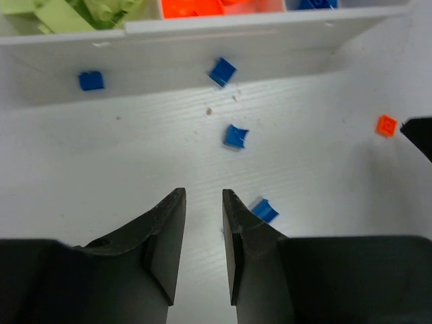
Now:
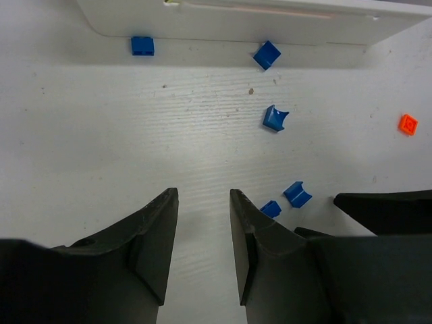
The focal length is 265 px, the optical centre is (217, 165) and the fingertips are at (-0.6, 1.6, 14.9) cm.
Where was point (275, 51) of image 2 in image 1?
[230, 68]
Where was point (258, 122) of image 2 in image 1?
[219, 142]
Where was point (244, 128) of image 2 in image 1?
[204, 150]
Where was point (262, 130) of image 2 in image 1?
[224, 150]
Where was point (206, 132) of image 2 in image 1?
[166, 158]
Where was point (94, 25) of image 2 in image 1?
[39, 69]
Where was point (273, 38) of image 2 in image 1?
[228, 54]
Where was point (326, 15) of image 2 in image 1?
[276, 30]
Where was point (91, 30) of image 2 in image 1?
[39, 72]
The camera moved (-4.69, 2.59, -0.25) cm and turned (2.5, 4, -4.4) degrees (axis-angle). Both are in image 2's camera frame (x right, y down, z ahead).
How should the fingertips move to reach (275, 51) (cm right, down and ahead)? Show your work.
Match in image 1: (230, 68)
Lens distortion: small
Corrected for the turn = (230, 68) rotated by (-2.5, -4, 4.4) degrees = (218, 82)
Shift in x = 218 - 275 = -57 px
Pixels from centre = 218 - 217 = 1 px
Depth = (focal length * move right - pixels from centre * move ahead) / shift = (265 * (-4.69) - 1 * (-0.25)) / (-57) = (-1242.85 - (-0.25)) / (-57) = -1242.6 / (-57) = 21.8 cm
Right of the camera = (x - centre x) * depth / focal length = (275 - 217) * 21.8 / 265 = 4.8 cm
Down from the camera = (y - centre y) * depth / focal length = (51 - 165) * 21.8 / 265 = -9.4 cm
Offset = (right, down, depth) - fingertips = (4.8, -9.4, 21.8) - (-0.6, 1.6, 14.9) = (5.4, -11.0, 6.9) cm
Between the fingers? no
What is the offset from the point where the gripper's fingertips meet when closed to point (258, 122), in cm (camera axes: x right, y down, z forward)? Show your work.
Match in image 1: (219, 142)
Lens distortion: small
Corrected for the turn = (219, 142) rotated by (-2.5, -4, 4.4) degrees = (202, 153)
Shift in x = 202 - 258 = -56 px
Pixels from centre = 202 - 217 = -15 px
Depth = (focal length * move right - pixels from centre * move ahead) / shift = (265 * (-4.69) - (-15) * (-0.25)) / (-56) = (-1242.85 - 3.75) / (-56) = -1246.6 / (-56) = 22.3 cm
Right of the camera = (x - centre x) * depth / focal length = (258 - 217) * 22.3 / 265 = 3.5 cm
Down from the camera = (y - centre y) * depth / focal length = (122 - 165) * 22.3 / 265 = -3.6 cm
Offset = (right, down, depth) - fingertips = (3.5, -3.6, 22.3) - (-0.6, 1.6, 14.9) = (4.1, -5.2, 7.4) cm
Between the fingers? no
